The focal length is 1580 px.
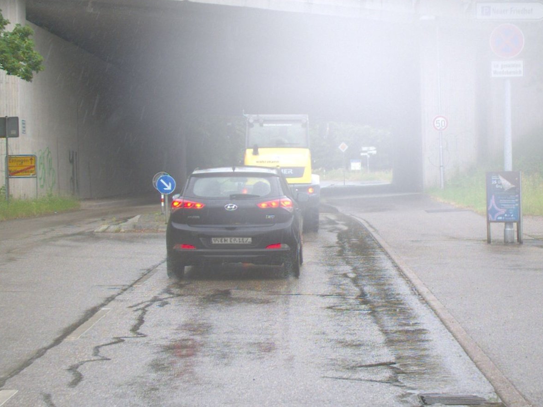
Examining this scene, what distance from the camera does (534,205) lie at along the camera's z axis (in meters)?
42.1

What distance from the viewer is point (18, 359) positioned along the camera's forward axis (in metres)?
12.2

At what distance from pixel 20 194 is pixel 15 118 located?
396cm

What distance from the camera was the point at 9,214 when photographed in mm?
42395

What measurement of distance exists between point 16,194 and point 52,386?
4058 cm

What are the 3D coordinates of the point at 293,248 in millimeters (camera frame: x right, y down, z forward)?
(271, 554, 19442)

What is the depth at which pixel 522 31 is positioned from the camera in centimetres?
2744

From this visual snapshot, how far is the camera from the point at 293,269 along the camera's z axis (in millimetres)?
19704

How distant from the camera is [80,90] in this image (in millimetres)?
62567

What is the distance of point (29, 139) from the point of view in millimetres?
53704

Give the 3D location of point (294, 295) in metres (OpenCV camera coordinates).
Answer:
(0.25, 1.03, 17.87)

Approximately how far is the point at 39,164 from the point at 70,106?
10.8 meters

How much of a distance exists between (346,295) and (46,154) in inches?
1303

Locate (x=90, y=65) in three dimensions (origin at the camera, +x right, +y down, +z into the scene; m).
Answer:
(-7.43, -5.62, 64.69)

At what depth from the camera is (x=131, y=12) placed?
187 feet

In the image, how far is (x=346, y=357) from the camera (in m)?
12.4
